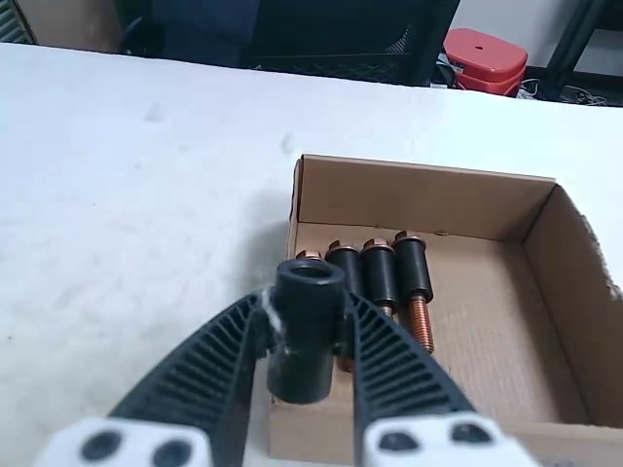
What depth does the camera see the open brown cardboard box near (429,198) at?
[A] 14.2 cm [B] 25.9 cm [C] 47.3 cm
[B] 25.9 cm
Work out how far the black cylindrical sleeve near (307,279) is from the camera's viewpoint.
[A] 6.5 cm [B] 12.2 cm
[B] 12.2 cm
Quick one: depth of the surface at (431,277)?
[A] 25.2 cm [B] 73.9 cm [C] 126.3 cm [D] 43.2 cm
[A] 25.2 cm
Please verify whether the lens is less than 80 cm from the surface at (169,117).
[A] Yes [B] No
[A] Yes
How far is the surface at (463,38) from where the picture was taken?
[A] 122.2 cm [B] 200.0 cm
[A] 122.2 cm
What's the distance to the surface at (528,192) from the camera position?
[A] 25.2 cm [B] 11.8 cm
[A] 25.2 cm
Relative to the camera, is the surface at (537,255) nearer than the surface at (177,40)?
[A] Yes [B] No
[A] Yes
